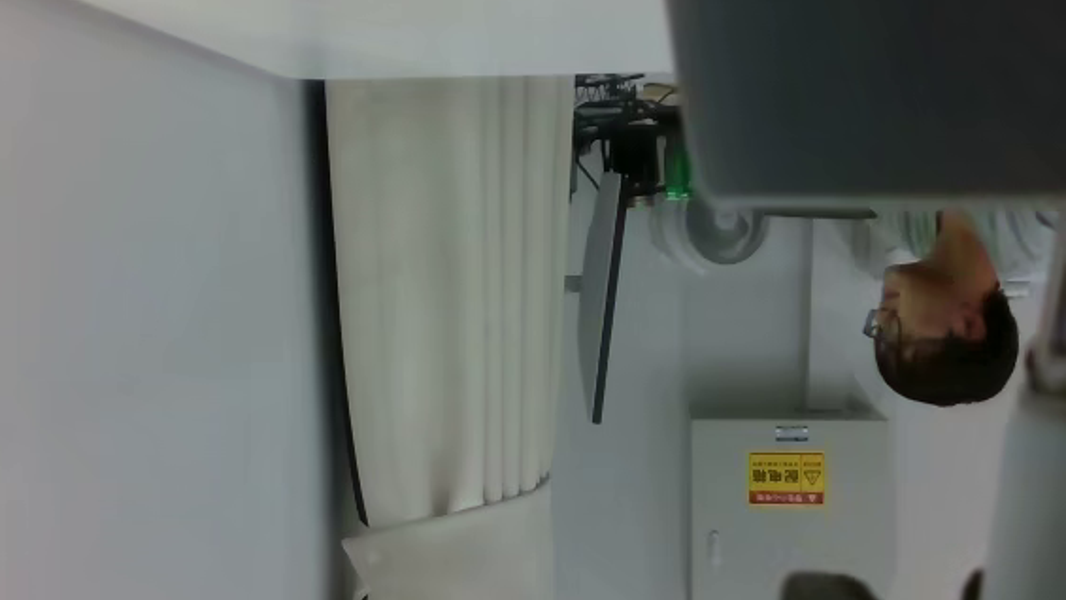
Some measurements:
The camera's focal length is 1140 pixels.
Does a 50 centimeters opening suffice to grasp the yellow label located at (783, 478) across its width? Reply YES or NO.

YES.

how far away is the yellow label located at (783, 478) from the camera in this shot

354.2 centimeters.

